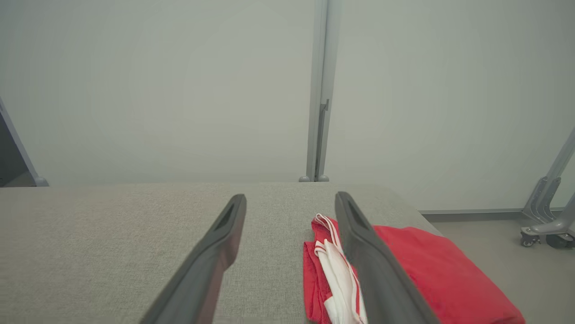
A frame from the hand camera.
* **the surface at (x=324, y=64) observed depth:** 652 millimetres
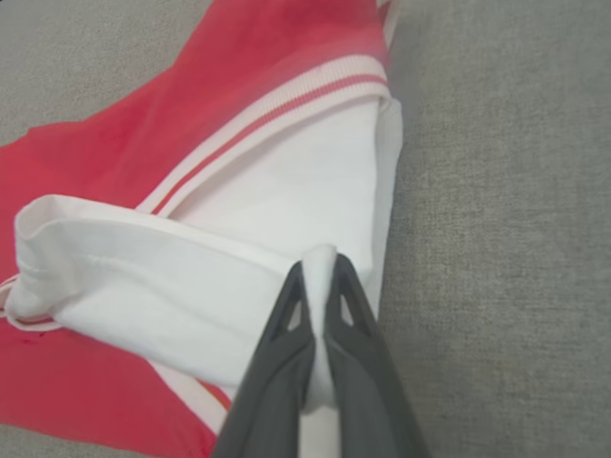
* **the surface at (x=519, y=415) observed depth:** 118 millimetres
